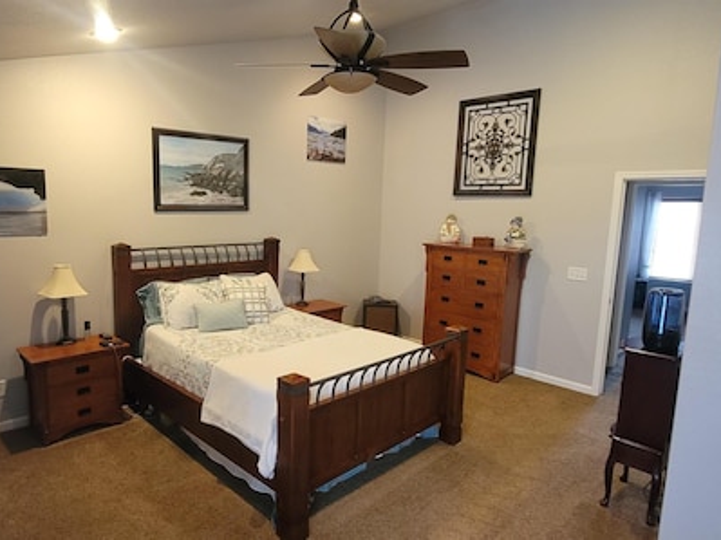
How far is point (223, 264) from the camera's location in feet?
14.5

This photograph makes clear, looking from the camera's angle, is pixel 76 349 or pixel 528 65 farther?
pixel 528 65

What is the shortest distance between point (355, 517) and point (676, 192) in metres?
7.26

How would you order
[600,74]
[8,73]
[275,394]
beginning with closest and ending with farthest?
[275,394]
[8,73]
[600,74]

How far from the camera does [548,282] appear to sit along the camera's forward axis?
4.87 metres

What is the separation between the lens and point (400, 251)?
19.4 ft

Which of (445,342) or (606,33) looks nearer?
(445,342)

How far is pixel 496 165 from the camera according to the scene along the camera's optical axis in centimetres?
504

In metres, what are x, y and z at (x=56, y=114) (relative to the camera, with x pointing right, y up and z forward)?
(-2.22, 1.13, 3.29)

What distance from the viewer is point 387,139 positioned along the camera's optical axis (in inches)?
231

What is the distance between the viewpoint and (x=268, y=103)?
15.3 feet

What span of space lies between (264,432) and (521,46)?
421cm

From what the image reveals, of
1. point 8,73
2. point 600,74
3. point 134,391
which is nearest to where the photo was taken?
point 8,73

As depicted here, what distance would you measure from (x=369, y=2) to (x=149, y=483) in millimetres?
4266

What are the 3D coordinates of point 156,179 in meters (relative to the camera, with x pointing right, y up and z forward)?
(-1.74, 0.77, 3.92)

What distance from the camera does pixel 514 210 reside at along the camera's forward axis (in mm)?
4981

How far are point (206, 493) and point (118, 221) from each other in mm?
2239

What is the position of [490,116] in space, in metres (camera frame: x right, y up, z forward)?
(1.26, 1.53, 5.02)

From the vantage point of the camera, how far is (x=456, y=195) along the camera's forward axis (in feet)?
17.5

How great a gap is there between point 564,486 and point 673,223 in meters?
6.20

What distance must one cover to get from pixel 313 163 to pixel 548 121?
2.28 m

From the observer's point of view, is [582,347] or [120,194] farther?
[582,347]

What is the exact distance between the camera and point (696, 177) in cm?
396
